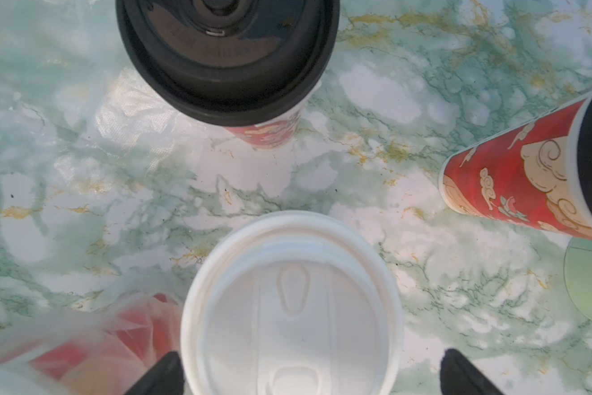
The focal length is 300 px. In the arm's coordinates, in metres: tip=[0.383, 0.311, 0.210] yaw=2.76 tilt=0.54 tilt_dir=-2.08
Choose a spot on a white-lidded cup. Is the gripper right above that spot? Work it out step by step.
White-lidded cup: pixel (293, 315)
Going straight down, the gripper lands at: (302, 348)
Offset right in the image ≈ -0.003 m
Offset up in the image ≈ 0.011 m
Image right, in the arm's axes = (cos(yaw), sin(yaw)) = (cos(2.76), sin(2.76)) = (-0.928, 0.372)
Image up, in the arm's axes = (-sin(yaw), cos(yaw)) = (-0.372, -0.928)
Move = offset right * image right + offset up * image up = -0.003 * (-0.928, 0.372) + 0.011 * (-0.372, -0.928) = (-0.001, -0.011) m
Goal = tip + move = (0.383, 0.311) + (-0.001, -0.011) = (0.382, 0.300) m
Distance to move = sqrt((-0.001)^2 + (-0.011)^2) = 0.011 m
Lined up (within 0.02 m)? 0.011 < 0.02, so yes
